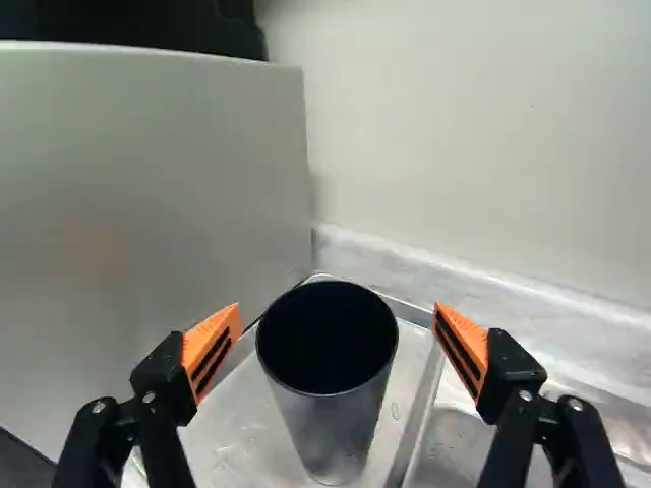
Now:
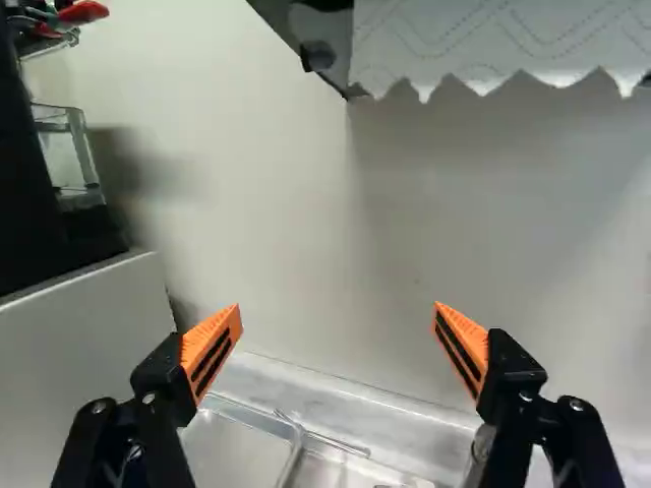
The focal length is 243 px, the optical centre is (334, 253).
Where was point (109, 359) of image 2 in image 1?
[258, 189]
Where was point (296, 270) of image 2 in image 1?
[492, 102]
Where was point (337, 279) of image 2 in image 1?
[565, 109]
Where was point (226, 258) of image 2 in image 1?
[378, 96]
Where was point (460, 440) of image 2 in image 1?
out of view
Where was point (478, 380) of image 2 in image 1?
on the gripper
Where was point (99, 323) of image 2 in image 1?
[251, 136]
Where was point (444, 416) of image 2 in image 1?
out of view
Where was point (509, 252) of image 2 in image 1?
out of view
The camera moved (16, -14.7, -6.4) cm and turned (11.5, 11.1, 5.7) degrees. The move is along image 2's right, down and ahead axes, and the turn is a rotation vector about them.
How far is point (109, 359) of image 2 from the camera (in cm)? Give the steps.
Match in image 1: (258, 189)
Lens distortion: small
Corrected for the turn = (258, 189) rotated by (-11.5, -11.1, -5.7) degrees = (201, 247)
Disparity in y = 247 - 359 = -112 px
Pixels from centre = 247 - 253 = -6 px
Depth = (focal length × move down - pixels from centre × move ahead) / disparity = (243 × (-14.7) - (-6) × (-6.4)) / (-112) = (-3572.1 - 38.4) / (-112) = -3610.5 / (-112) = 32.2 cm
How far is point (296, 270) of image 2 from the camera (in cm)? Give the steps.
Match in image 1: (492, 102)
Lens distortion: small
Corrected for the turn = (492, 102) rotated by (-11.5, -11.1, -5.7) degrees = (411, 163)
Disparity in x = 411 - 296 = 115 px
Pixels from centre = 411 - 334 = 77 px
Depth = (focal length × move right - pixels from centre × move ahead) / disparity = (243 × 16 - 77 × (-6.4)) / 115 = (3888 - (-492.8)) / 115 = 4380.8 / 115 = 38.1 cm
